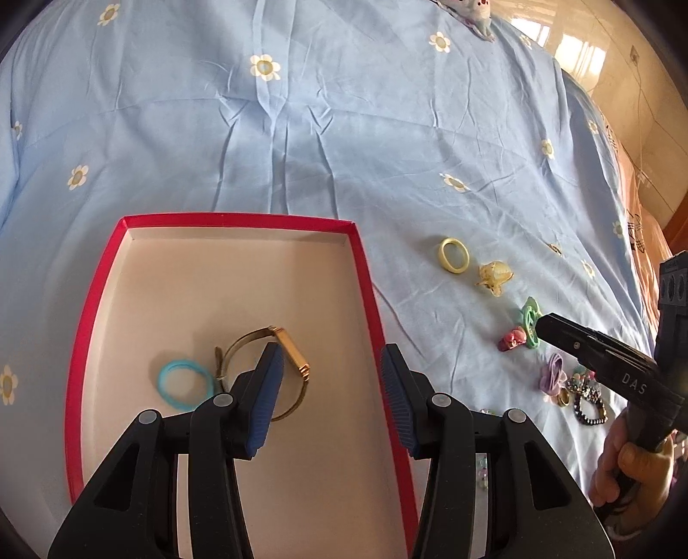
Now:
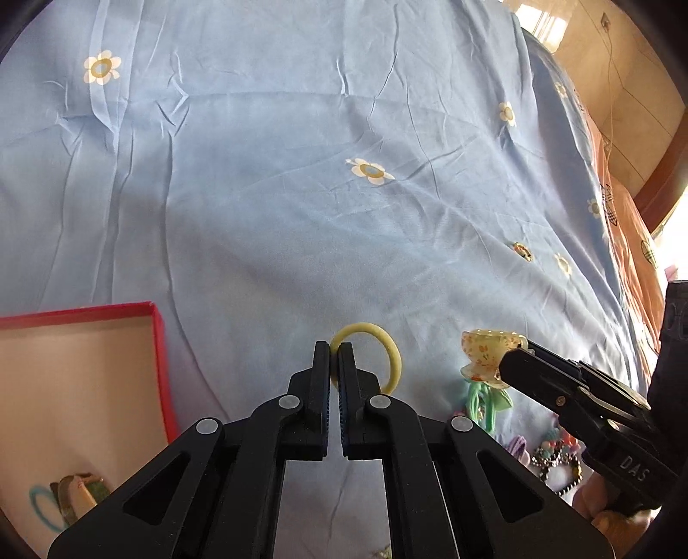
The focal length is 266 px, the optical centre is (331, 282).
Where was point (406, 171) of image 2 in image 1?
[477, 186]
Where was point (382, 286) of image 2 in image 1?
[469, 246]
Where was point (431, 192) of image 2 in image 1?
[493, 202]
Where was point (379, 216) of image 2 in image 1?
[464, 210]
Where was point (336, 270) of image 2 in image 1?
[444, 233]
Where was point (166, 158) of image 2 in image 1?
[317, 148]
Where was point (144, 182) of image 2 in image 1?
[304, 160]
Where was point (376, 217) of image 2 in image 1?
[463, 210]
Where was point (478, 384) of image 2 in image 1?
[528, 310]
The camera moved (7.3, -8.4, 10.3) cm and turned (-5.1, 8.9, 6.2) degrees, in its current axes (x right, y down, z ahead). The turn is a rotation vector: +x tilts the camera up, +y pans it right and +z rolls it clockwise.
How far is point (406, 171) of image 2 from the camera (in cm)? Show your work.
In image 1: (477, 186)
Lens distortion: too large to triangulate
Depth ≈ 27.5 cm
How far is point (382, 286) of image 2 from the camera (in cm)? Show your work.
In image 1: (469, 246)
Lens distortion: too large to triangulate
Depth ≈ 18.9 cm
